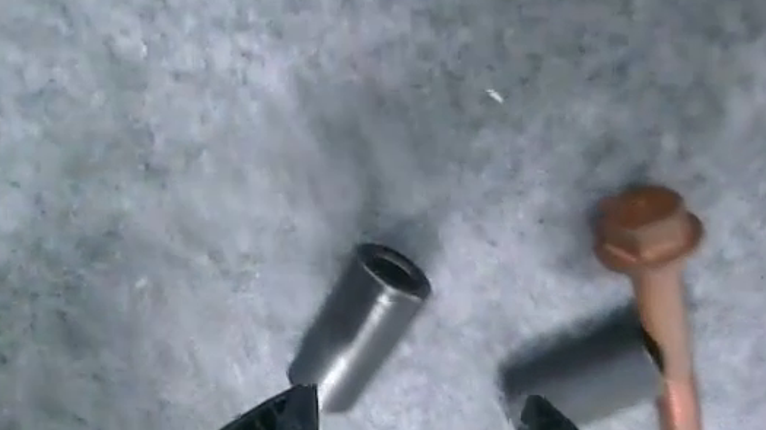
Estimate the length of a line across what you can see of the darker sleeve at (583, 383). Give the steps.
Physical size ≈ 2.1 cm
Edge pixels: (564, 331), (596, 419)
Apparent size = √((596 − 564)² + (419 − 331)²) = 94 px
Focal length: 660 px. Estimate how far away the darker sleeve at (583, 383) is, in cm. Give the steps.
Depth = focal length × physical size / apparent size = 660 × 2.1 / 94 = 14.7 cm
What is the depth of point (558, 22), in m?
0.121
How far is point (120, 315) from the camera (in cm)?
14.7
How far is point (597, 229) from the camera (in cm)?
14.1
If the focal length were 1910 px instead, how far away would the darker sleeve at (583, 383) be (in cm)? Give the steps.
Depth = focal length × physical size / apparent size = 1910 × 2.1 / 94 = 42.7 cm
